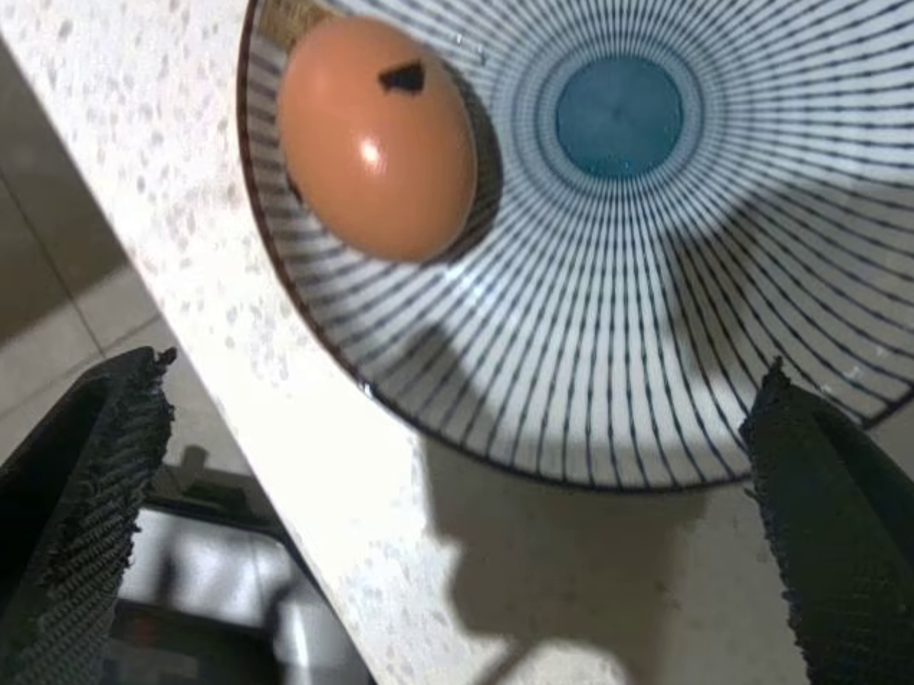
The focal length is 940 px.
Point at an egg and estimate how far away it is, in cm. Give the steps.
Pixel: (374, 131)
Edge pixels: (352, 16), (400, 260)
Apparent size = sqrt((400 - 352)**2 + (260 - 16)**2) = 249 px
True size ~ 5.3 cm
Depth = focal length * true size / apparent size = 940 * 5.3 / 249 = 20.0 cm
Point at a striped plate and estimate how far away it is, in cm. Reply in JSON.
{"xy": [776, 91], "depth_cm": 22.0}
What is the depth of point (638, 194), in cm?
22.6
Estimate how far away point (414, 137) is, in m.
0.20
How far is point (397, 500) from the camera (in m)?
0.25
